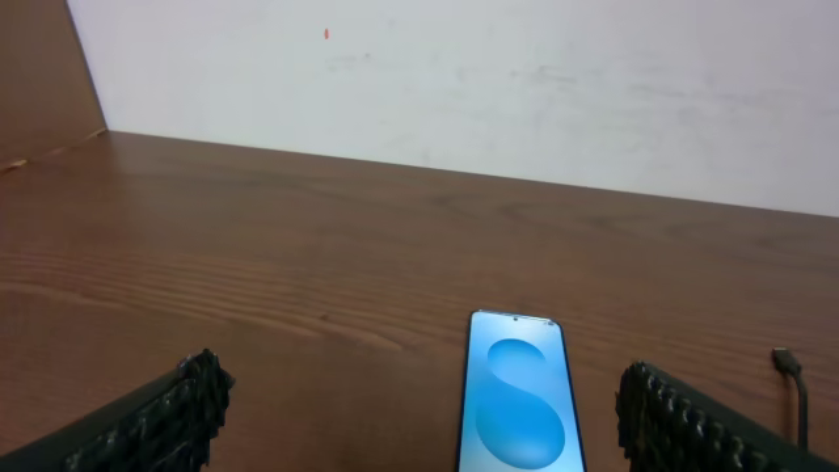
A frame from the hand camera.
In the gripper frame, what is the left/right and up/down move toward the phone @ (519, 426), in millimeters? It's 61 millimeters right and 151 millimeters down in the gripper's frame.
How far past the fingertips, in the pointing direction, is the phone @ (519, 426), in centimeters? 11.5 centimeters or so.
